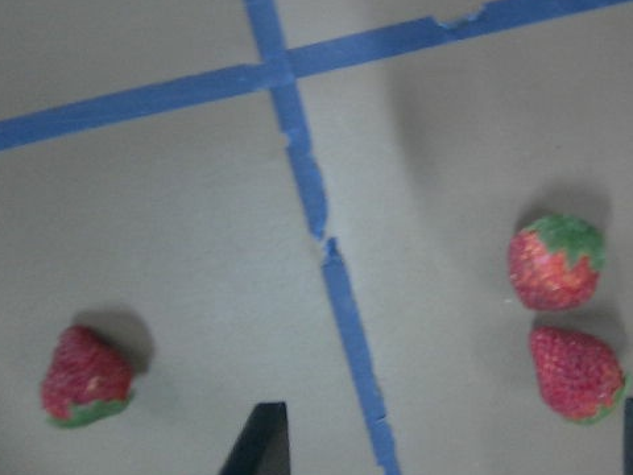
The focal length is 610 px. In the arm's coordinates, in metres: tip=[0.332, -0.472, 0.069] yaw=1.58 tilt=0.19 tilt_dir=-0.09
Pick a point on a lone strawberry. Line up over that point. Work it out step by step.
Lone strawberry: pixel (86, 379)
Going straight down, the gripper lands at: (443, 295)
Gap right in the image ≈ -0.129 m
Gap up in the image ≈ -0.021 m
Image right, in the arm's axes = (cos(yaw), sin(yaw)) = (cos(1.58), sin(1.58)) = (-0.009, 1.000)
Image up, in the arm's axes = (-sin(yaw), cos(yaw)) = (-1.000, -0.009)
Move = gap right · image right + gap up · image up = -0.129 · (-0.009, 1.000) + (-0.021) · (-1.000, -0.009) = (0.022, -0.129) m
Target = tip + move = (0.332, -0.472) + (0.022, -0.129) = (0.354, -0.601) m
Length of the move = √(0.022² + (-0.129)²) = 0.131 m
Lined up already (within 0.02 m)? 0.131 ≥ 0.02, so no
